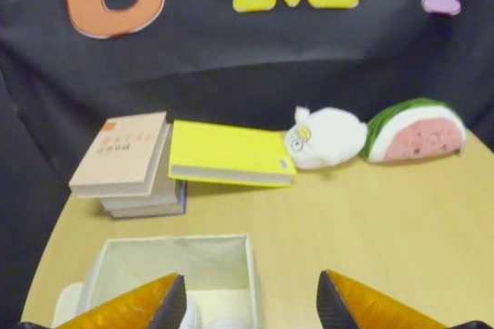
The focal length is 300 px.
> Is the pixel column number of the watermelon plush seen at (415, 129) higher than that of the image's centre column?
yes
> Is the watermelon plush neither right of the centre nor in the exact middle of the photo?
no
